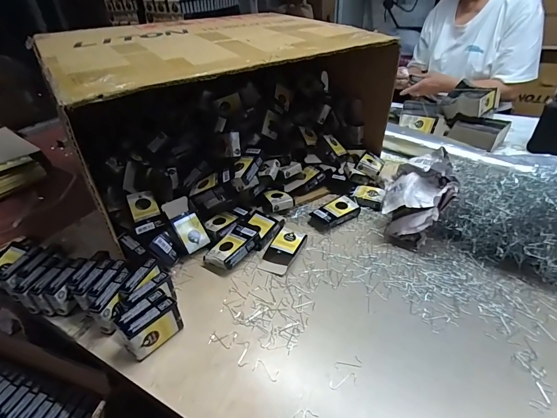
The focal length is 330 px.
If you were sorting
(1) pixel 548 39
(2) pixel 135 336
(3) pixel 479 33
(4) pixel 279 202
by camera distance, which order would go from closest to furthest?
(2) pixel 135 336
(4) pixel 279 202
(3) pixel 479 33
(1) pixel 548 39

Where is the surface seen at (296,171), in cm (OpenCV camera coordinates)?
(3.9, -8.2, 71.3)

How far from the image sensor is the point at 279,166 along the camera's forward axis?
696 mm

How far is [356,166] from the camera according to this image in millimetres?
725

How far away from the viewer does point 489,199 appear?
0.550 m

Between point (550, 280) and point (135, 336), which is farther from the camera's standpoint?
point (550, 280)

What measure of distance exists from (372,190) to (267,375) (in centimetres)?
44.8

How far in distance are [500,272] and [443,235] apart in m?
0.108

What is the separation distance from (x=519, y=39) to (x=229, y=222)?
3.673 feet

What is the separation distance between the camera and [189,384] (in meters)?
0.412

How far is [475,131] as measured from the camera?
85.9 centimetres

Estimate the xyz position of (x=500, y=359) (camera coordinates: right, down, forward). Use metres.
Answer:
(0.290, 0.196, 0.425)

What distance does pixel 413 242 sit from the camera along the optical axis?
1.983ft

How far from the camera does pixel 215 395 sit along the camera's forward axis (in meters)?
0.402

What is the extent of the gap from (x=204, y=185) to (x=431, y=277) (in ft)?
1.443

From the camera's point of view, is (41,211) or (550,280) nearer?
(550,280)

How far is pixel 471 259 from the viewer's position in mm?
568

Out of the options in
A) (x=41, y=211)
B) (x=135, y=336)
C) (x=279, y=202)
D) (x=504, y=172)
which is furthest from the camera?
(x=41, y=211)

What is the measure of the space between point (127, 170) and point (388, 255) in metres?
0.504

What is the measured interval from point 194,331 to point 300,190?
371 millimetres

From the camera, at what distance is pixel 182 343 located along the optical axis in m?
0.459

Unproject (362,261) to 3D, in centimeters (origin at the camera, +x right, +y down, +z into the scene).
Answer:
(14.9, 9.4, 57.6)

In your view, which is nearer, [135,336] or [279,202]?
[135,336]
